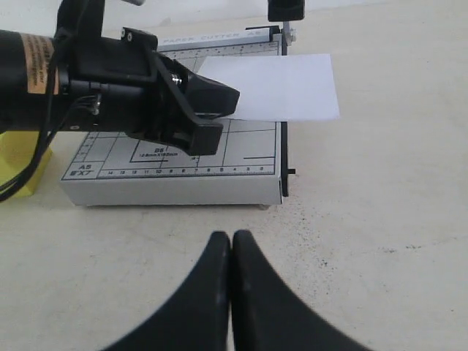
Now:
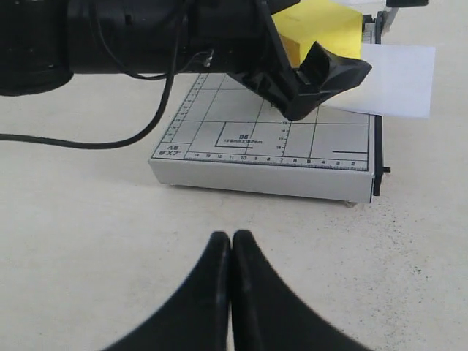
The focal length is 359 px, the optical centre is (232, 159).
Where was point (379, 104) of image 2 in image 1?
[284, 112]
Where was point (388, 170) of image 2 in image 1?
[293, 171]
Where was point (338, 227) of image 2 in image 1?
[254, 230]
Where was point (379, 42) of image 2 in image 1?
[285, 52]
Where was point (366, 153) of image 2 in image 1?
[273, 157]
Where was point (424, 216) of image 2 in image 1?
[329, 211]
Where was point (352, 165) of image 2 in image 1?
[261, 170]
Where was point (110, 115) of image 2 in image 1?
hidden
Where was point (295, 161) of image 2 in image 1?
[208, 171]
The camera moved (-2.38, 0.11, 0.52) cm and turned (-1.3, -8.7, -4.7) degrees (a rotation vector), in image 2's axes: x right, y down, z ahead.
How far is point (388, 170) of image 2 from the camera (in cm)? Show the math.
In image 1: (293, 171)
Lens distortion: small
With the camera's turn undone = (293, 171) rotated by (1.3, 8.7, 4.7) degrees = (350, 171)
Parallax in x = 350 − 388 = -38 px
Pixels from centre = 350 − 232 = 118 px
Depth = (focal length × move right − pixels from centre × move ahead) / parallax = (359 × (-2.38) − 118 × 0.52) / (-38) = (-854.42 − 61.36) / (-38) = -915.78 / (-38) = 24.1 cm
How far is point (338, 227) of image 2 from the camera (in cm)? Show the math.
In image 1: (254, 230)
Lens distortion: small
With the camera's turn undone = (254, 230) rotated by (1.3, 8.7, 4.7) degrees = (304, 227)
Parallax in x = 304 − 338 = -34 px
Pixels from centre = 304 − 232 = 72 px
Depth = (focal length × move right − pixels from centre × move ahead) / parallax = (359 × (-2.38) − 72 × 0.52) / (-34) = (-854.42 − 37.44) / (-34) = -891.86 / (-34) = 26.2 cm
